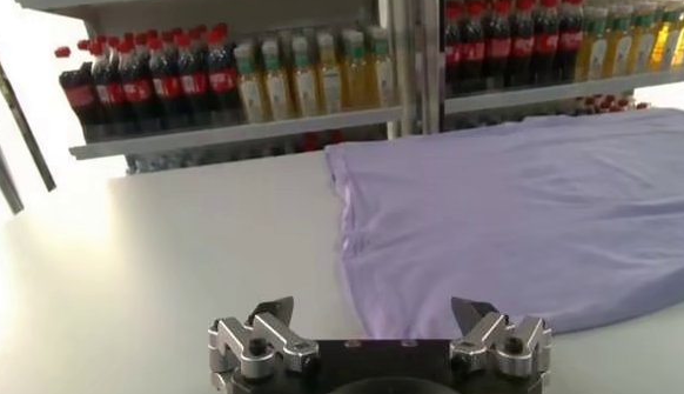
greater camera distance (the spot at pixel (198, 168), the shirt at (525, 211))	The spot at pixel (198, 168).
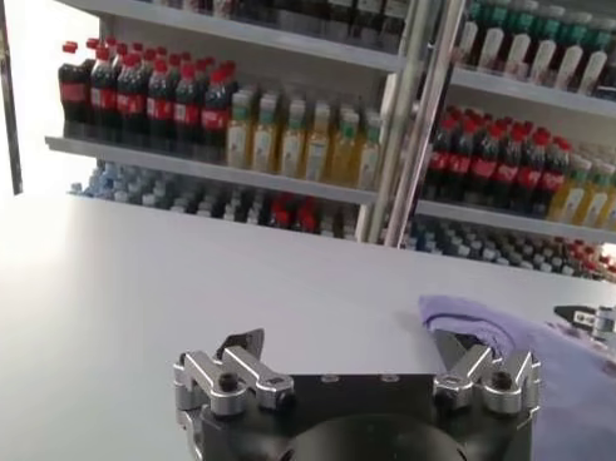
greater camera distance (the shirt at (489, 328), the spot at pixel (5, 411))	The shirt at (489, 328).
